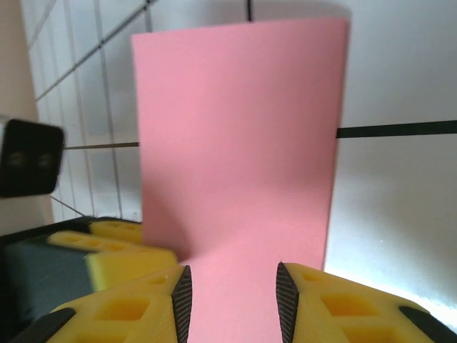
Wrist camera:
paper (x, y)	(235, 143)
